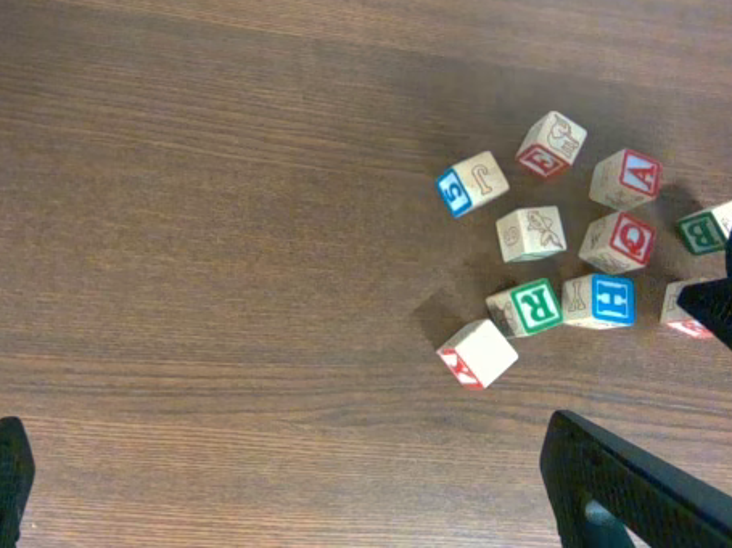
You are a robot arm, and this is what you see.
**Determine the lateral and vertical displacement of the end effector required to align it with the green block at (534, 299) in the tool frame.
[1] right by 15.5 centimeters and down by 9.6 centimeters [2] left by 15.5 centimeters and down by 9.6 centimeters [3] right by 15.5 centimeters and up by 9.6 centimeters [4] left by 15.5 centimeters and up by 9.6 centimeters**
1

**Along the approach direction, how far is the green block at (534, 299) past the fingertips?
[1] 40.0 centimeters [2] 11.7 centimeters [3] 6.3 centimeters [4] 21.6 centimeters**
4

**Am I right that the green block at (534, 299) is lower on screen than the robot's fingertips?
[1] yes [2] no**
2

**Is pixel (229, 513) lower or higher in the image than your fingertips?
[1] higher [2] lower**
2

